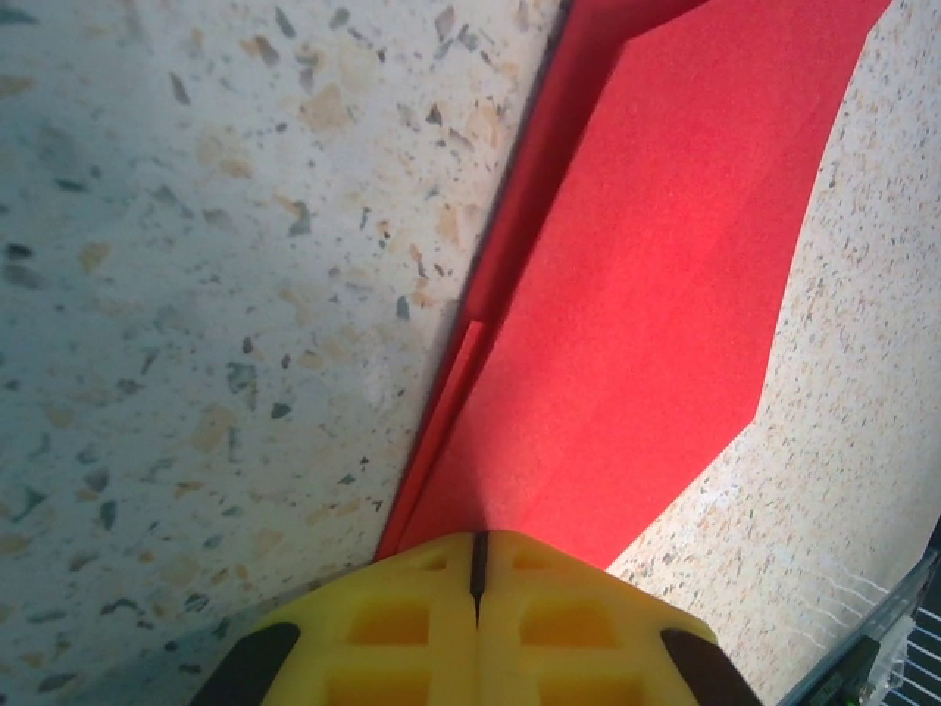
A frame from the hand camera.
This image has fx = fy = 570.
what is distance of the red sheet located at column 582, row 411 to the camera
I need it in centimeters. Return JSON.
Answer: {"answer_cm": 10.0}
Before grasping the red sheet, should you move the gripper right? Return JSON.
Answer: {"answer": true}
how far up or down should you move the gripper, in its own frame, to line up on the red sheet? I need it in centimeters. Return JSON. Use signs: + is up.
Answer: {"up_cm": 1.8}
